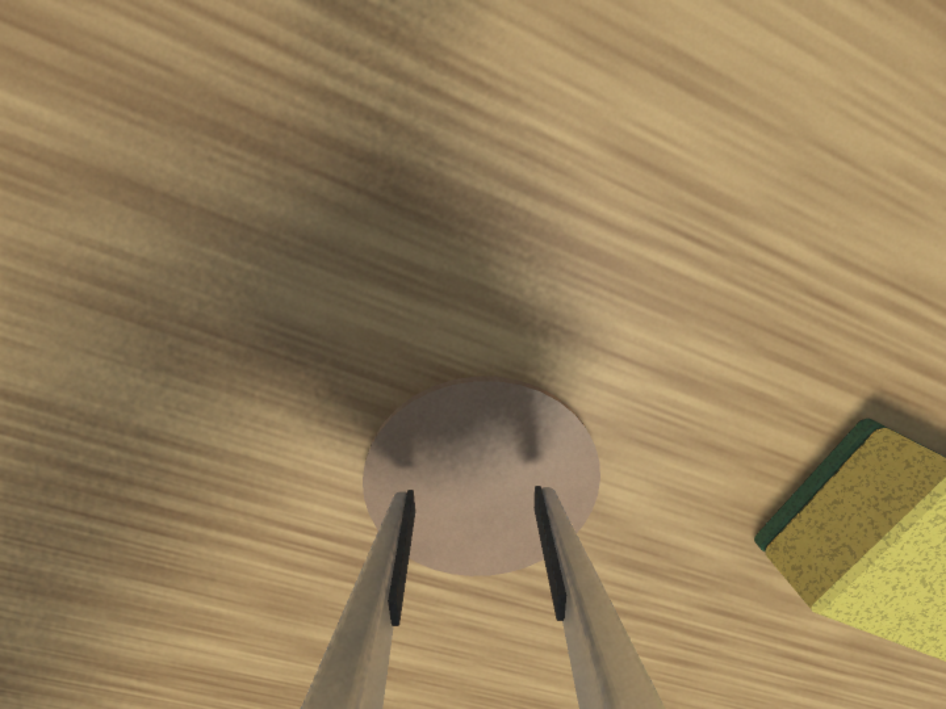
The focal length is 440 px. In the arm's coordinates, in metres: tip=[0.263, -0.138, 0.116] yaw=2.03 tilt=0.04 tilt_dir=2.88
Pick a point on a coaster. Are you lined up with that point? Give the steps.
Coaster: pixel (481, 472)
Going straight down, the gripper lands at: (472, 467)
Error right in the image ≈ 0.004 m
Error up in the image ≈ -0.002 m
Image right, in the arm's axes = (cos(yaw), sin(yaw)) = (cos(2.03), sin(2.03)) = (-0.443, 0.896)
Image up, in the arm's axes = (-sin(yaw), cos(yaw)) = (-0.896, -0.443)
Move = error right × image right + error up × image up = 0.004 × (-0.443, 0.896) + (-0.002) × (-0.896, -0.443) = (0.000, 0.004) m
Goal = tip + move = (0.263, -0.138) + (0.000, 0.004) = (0.263, -0.134) m
Length of the move = √(0.000² + 0.004²) = 0.004 m
Lined up (within 0.02 m)? 0.004 < 0.02, so yes
